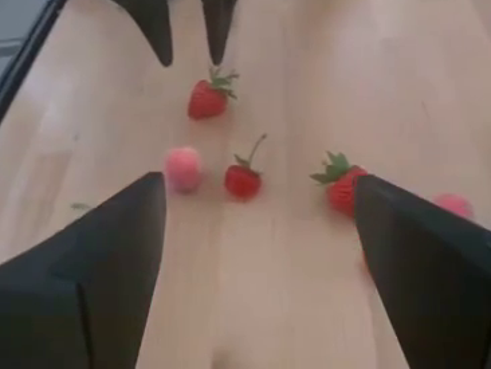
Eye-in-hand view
The small red strawberry @ x=212, y=91 lies to the gripper's left.
The z-distance from the camera to the small red strawberry @ x=212, y=91 is 38.0 centimeters.
